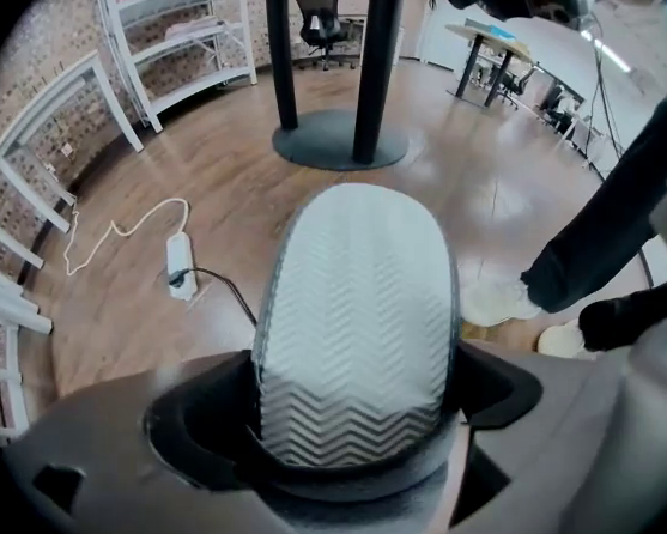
Prompt: Report the depth value at the spot at pixel column 256, row 204.
Response: roughly 0.511 m

Prompt: What is the depth value of the spot at pixel column 196, row 225?
Response: roughly 0.482 m

Prompt: Could you estimate how far the spot at pixel column 333, row 127 is from the camera?
Response: roughly 0.710 m

Prompt: Say the depth of the spot at pixel column 248, row 266.
Response: roughly 0.426 m

Prompt: Give me the range from the camera to the spot at pixel column 394, row 181.
Response: roughly 0.559 m

Prompt: What's the distance from my viewpoint to the spot at pixel column 320, row 103?
Response: roughly 0.905 m

Prompt: Would the spot at pixel column 504, row 213 be more than 1 m from the camera in this shot?
Response: no

Prompt: Work out how far the spot at pixel column 333, row 127 is from the spot at pixel column 504, row 213.
Response: roughly 0.837 m

